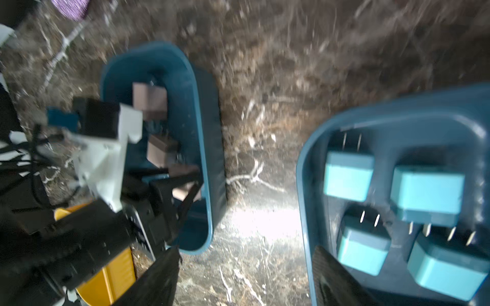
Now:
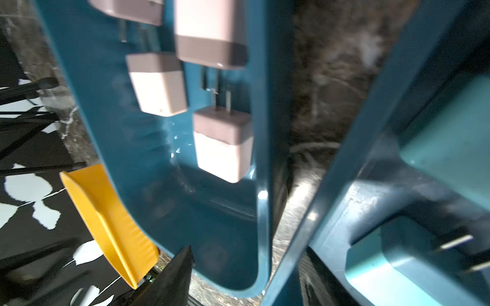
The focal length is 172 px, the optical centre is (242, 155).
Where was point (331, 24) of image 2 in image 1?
[238, 131]
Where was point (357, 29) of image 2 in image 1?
[246, 134]
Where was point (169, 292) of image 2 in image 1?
on the gripper
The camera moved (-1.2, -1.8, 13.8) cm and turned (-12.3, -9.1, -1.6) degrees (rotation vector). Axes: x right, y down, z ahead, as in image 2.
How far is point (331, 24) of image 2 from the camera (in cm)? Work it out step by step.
In image 1: (238, 131)
Lens distortion: small, but non-square pixels can throw off triangulation
Depth by eye ≈ 8.8 cm
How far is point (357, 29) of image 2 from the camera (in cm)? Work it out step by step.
In image 1: (246, 134)
Lens distortion: small, but non-square pixels can throw off triangulation
Depth by eye ≈ 8.3 cm
